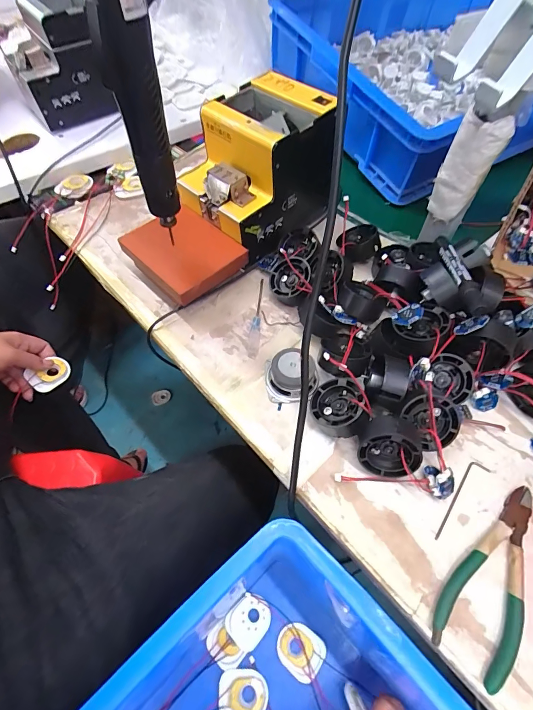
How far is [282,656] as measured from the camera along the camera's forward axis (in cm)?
46.0

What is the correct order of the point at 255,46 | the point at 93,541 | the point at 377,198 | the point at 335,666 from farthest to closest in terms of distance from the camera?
the point at 255,46, the point at 377,198, the point at 335,666, the point at 93,541

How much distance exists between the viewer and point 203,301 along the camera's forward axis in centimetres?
46.1

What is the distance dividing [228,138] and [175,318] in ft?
0.720

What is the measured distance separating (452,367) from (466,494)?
0.387ft

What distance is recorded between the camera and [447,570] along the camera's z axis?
0.983ft

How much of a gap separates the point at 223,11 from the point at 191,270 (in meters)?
0.591

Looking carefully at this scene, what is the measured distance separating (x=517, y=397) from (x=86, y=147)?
740mm

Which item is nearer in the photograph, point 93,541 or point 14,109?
point 93,541

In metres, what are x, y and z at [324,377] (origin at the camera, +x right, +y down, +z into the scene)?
(0.062, 0.024, 0.393)

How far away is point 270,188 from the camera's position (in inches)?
17.18

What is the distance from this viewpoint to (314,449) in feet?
1.172

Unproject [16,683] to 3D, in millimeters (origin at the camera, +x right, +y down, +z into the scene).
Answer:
(-208, 273, 307)

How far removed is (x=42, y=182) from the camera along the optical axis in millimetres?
582

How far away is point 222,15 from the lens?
68.7cm

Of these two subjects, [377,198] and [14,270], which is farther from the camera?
[14,270]

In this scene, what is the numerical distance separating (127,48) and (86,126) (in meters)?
0.443

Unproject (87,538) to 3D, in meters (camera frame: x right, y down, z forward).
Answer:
(-0.188, 0.194, 0.389)

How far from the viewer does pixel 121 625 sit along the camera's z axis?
13.95 inches

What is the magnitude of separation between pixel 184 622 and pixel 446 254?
44.0cm

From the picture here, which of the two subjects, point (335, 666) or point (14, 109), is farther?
point (14, 109)

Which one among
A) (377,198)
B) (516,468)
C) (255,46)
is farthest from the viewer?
(255,46)

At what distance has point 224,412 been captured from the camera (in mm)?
383
